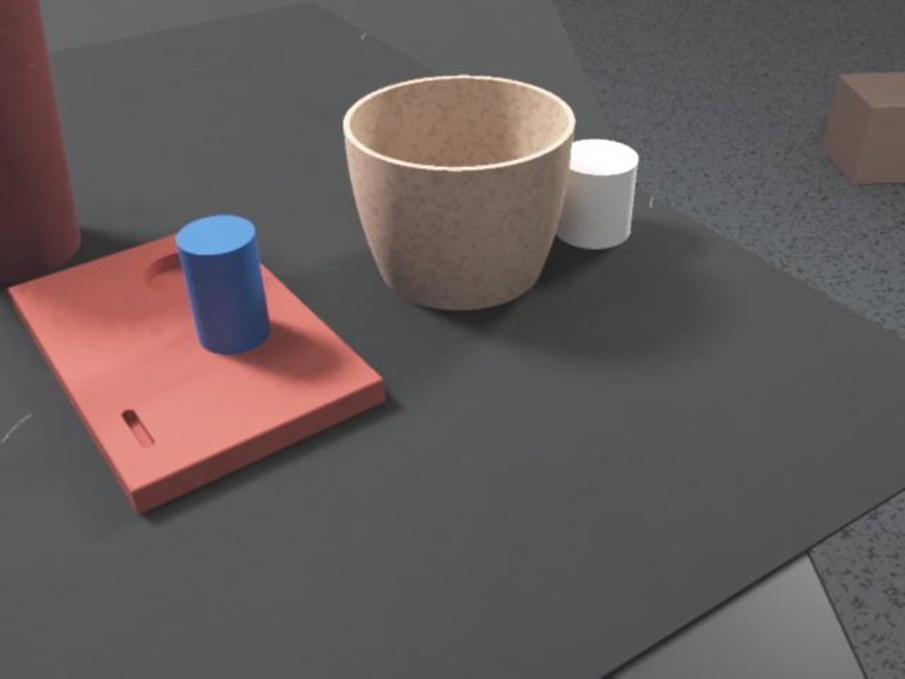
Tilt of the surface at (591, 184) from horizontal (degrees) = 90
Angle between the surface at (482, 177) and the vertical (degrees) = 1
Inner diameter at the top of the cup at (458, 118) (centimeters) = 7.7
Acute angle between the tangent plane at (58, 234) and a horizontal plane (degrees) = 84
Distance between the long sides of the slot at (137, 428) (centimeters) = 0.4
